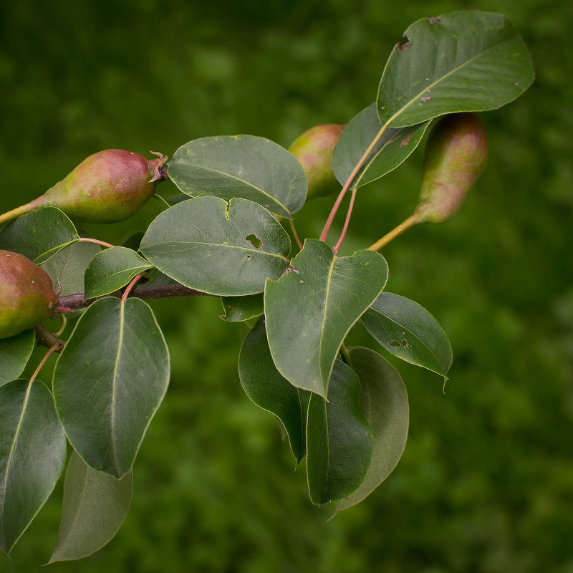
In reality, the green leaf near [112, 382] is 37 mm wide.
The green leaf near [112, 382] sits 312 mm from the camera.
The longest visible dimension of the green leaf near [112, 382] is 57 mm.
